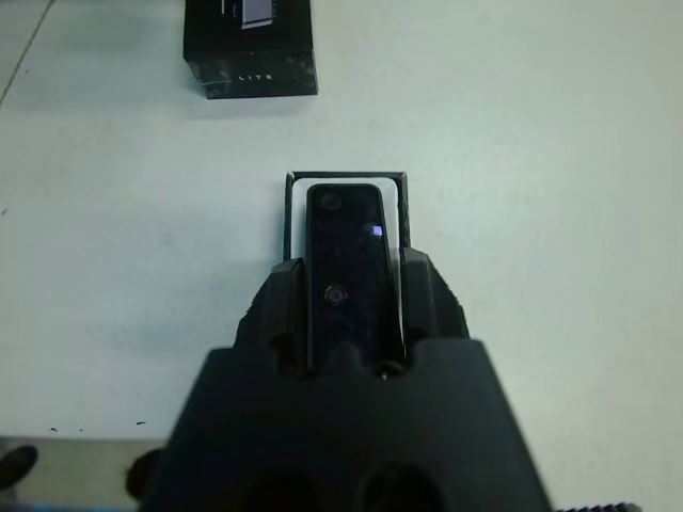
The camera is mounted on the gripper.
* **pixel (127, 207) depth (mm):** 147
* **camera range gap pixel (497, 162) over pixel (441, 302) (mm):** 71
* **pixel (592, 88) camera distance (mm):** 167
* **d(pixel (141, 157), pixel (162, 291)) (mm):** 67
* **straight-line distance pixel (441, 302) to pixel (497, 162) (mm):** 107
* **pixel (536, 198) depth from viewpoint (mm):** 155
